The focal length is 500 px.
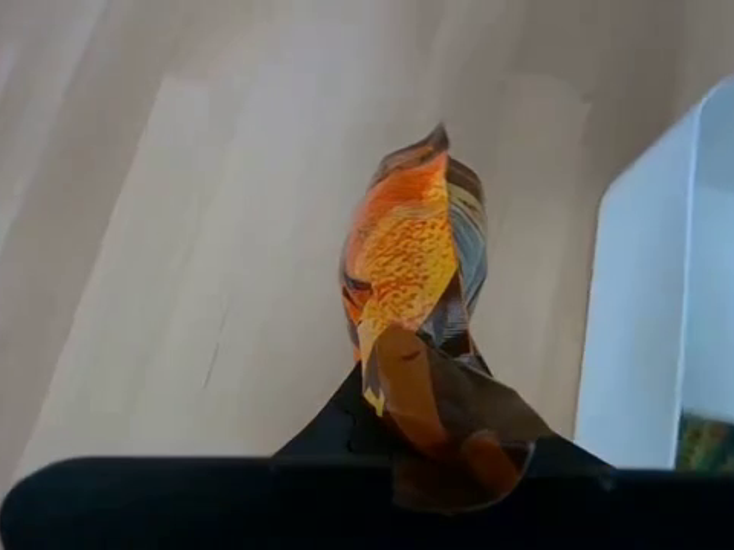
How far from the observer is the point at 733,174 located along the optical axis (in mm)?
262

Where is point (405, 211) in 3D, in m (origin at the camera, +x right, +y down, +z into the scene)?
(0.008, -0.013, 0.106)

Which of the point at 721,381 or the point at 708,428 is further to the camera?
the point at 721,381

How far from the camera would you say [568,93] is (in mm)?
287

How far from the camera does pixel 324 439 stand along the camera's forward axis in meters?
0.06

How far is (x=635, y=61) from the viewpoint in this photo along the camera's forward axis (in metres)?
0.29

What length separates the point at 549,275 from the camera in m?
0.27

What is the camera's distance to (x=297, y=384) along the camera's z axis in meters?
0.25

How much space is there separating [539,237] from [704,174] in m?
0.09

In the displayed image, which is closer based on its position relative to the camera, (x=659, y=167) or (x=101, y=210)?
(x=659, y=167)

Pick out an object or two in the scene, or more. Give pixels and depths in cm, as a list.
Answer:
- orange packet [410,291]: 9.5 cm

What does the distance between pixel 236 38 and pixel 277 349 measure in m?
0.18

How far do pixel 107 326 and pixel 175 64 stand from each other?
14.8 centimetres

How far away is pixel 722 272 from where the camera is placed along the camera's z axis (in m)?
0.27

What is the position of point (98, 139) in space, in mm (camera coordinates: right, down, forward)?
(-145, -73, 260)

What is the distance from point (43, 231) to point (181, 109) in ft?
0.32

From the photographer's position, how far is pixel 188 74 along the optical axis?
27.1 cm

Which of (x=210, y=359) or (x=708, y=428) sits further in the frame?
(x=210, y=359)
